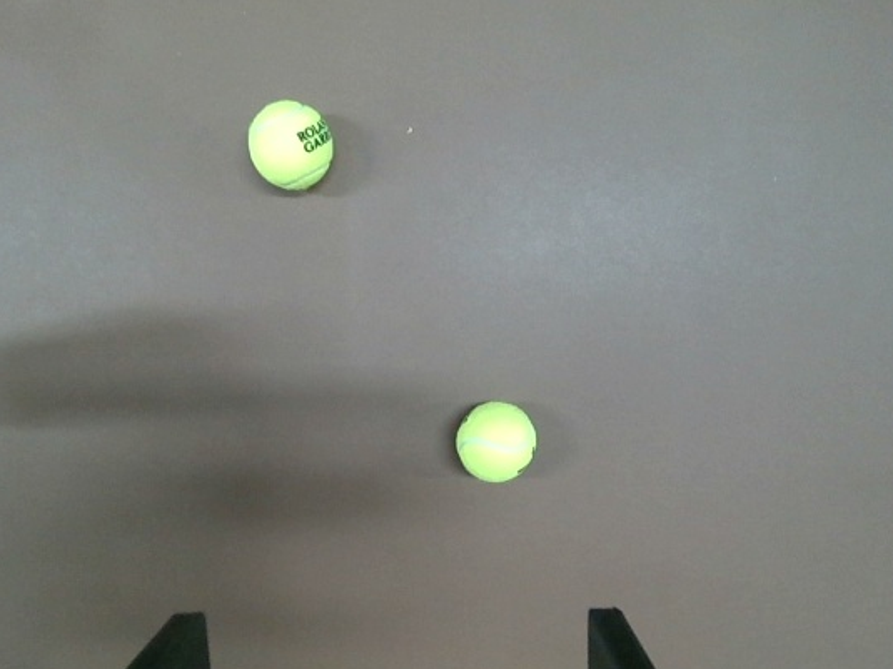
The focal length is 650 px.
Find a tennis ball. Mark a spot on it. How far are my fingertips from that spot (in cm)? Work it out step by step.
Where the fingertips would meet: pixel (398, 621), depth ≈ 16.4 cm
Tennis ball: pixel (291, 142), depth ≈ 50.1 cm
Ahead = object depth − fingertip depth = 50.1 − 16.4 = 33.7 cm
Right of the fingertips ≈ -10.6 cm
Down from the fingertips ≈ -25.0 cm
Total distance = √(ahead² + right² + down²) = √(33.7² + (-10.6)² + (-25.0)²) = 43.3 cm
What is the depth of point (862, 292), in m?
0.56
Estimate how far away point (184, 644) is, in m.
0.14
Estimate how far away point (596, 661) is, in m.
0.15
